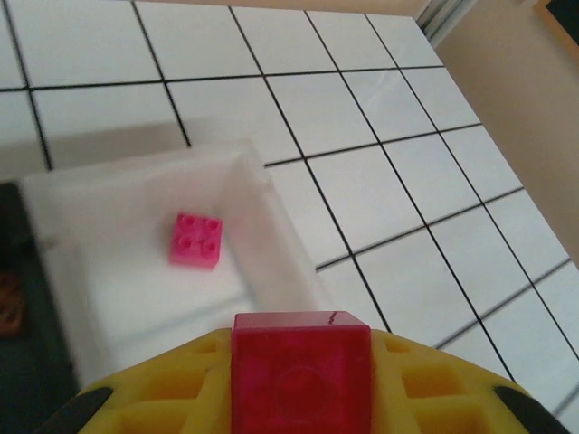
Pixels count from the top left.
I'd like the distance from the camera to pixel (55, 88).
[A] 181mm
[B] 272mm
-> B
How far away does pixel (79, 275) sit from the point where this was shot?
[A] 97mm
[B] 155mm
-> B
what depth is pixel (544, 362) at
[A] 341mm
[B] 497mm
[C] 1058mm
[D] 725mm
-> A
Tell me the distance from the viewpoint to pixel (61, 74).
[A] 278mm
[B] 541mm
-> A
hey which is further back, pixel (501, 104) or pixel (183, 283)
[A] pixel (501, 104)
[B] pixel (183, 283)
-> A
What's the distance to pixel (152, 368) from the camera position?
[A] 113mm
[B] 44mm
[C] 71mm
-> C
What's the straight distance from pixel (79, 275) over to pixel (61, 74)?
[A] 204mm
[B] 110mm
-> A
